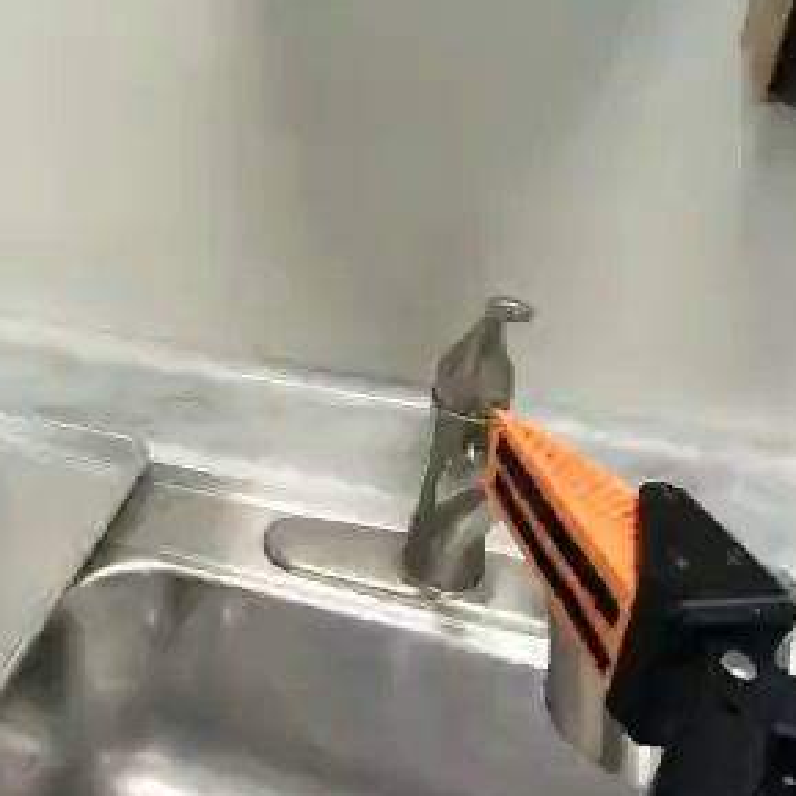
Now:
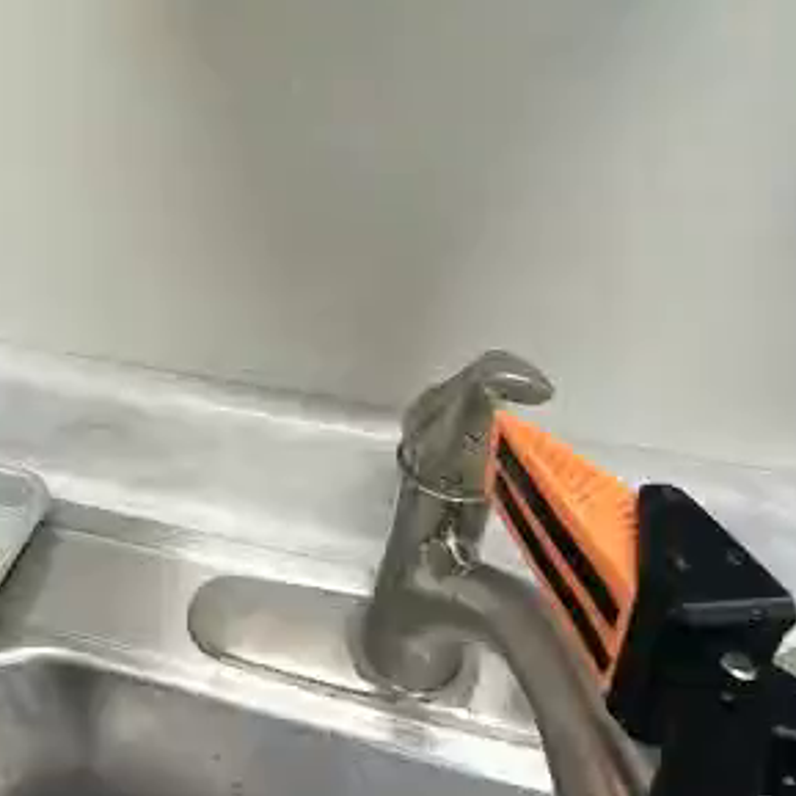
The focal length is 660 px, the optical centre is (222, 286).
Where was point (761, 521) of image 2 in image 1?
[720, 471]
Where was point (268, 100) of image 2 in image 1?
[336, 142]
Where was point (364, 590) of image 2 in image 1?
[405, 527]
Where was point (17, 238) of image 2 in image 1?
[136, 246]
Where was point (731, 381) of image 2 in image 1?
[690, 357]
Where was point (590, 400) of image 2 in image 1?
[583, 375]
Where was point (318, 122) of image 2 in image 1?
[372, 158]
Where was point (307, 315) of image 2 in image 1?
[360, 307]
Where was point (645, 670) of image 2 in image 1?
on the gripper
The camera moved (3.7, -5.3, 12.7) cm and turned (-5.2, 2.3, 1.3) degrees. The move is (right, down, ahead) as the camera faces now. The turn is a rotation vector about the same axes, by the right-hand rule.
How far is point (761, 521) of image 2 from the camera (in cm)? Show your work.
Same point in image 1: (720, 471)
Lens distortion: small
Corrected for the turn = (720, 471) rotated by (5.2, -2.3, -1.3) degrees = (674, 393)
Parallax in y = 393 - 521 = -128 px
Pixels from centre = 393 - 286 = 107 px
Depth = (focal length * move down - pixels from centre * move ahead) / parallax = (660 * (-5.3) - 107 * 12.7) / (-128) = (-3498 - 1358.9) / (-128) = -4856.9 / (-128) = 37.9 cm
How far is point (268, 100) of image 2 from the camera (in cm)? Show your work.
Same point in image 1: (336, 142)
Lens distortion: small
Corrected for the turn = (336, 142) rotated by (5.2, -2.3, -1.3) degrees = (307, 77)
Parallax in x = 307 - 268 = 39 px
Pixels from centre = 307 - 222 = 85 px
Depth = (focal length * move right - pixels from centre * move ahead) / parallax = (660 * 3.7 - 85 * 12.7) / 39 = (2442 - 1079.5) / 39 = 1362.5 / 39 = 34.9 cm
